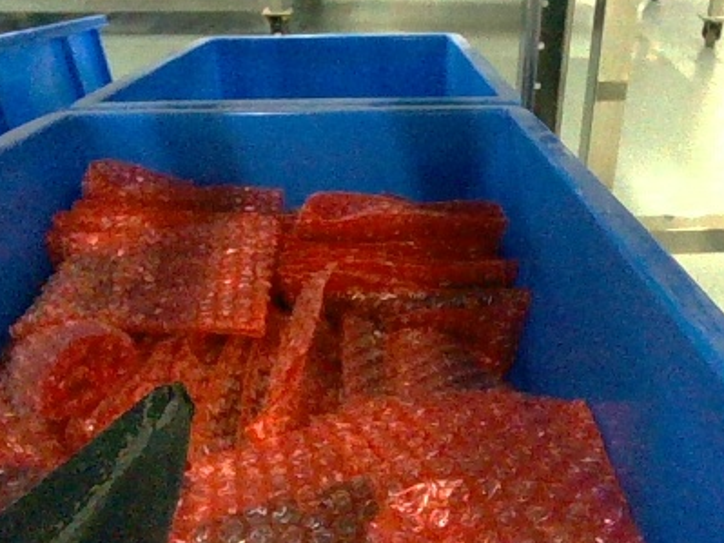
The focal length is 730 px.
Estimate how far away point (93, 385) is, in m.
0.335
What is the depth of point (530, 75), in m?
0.836
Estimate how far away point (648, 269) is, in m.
0.269
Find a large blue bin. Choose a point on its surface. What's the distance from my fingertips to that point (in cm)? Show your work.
Where the fingertips would meet: at (480, 416), depth ≈ 10.1 cm
Large blue bin: at (409, 69), depth ≈ 99.8 cm
Ahead = object depth - fingertip depth = 99.8 - 10.1 = 89.7 cm
Right of the fingertips ≈ -1.8 cm
Down from the fingertips ≈ -27.1 cm
Distance = sqrt(ahead^2 + right^2 + down^2) = sqrt(89.7^2 + (-1.8)^2 + (-27.1)^2) = 93.7 cm
